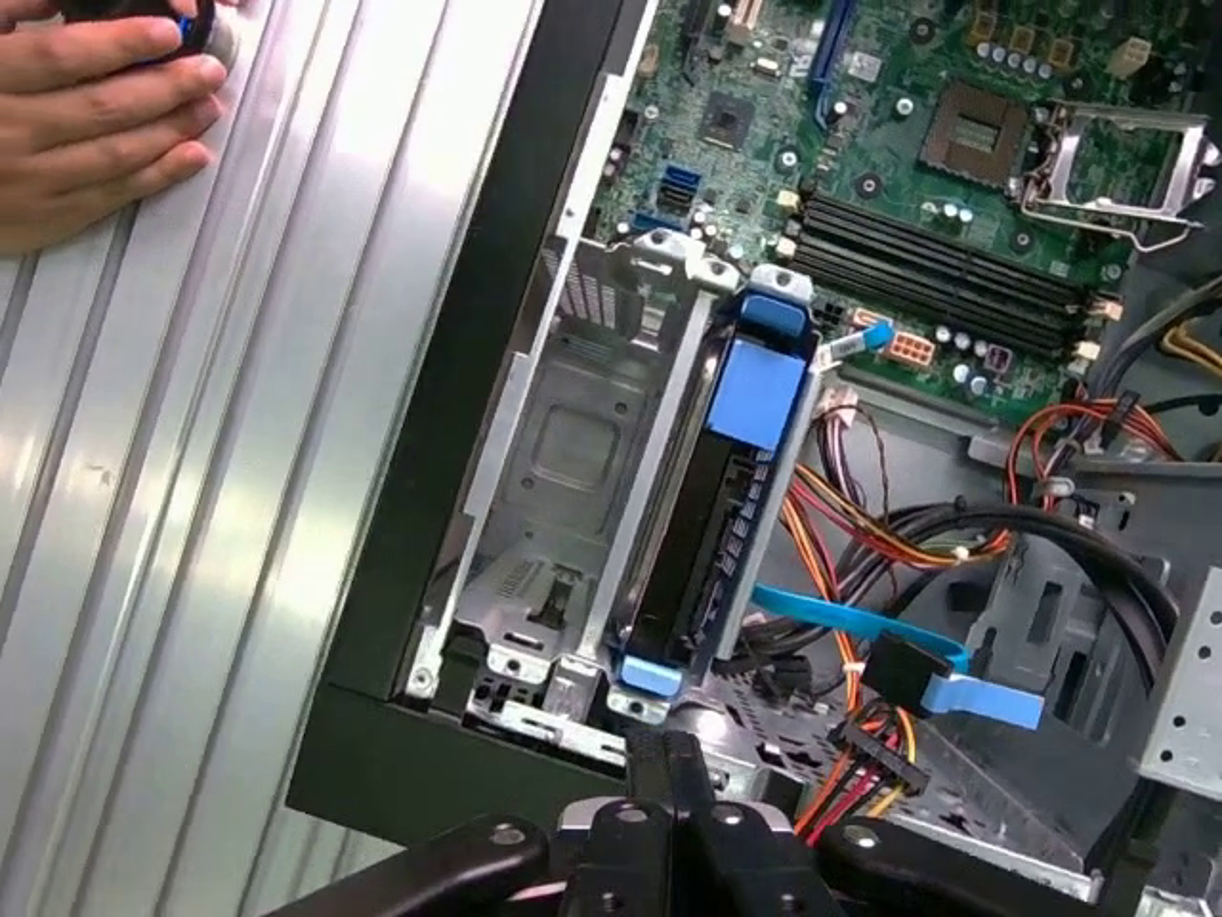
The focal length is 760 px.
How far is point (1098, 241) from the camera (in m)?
0.338
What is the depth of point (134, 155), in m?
0.335
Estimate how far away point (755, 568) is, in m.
0.220
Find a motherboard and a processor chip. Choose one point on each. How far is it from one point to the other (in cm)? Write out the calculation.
Motherboard: pixel (867, 144), depth ≈ 34.4 cm
Processor chip: pixel (974, 142), depth ≈ 34.3 cm
Difference in the image plane ≈ 4.9 cm
Depth difference = 34.4 − 34.3 = 0.1 cm
Distance = √(difference in the image plane² + depth difference²) = √(4.9² + 0.1²) = 4.9 cm
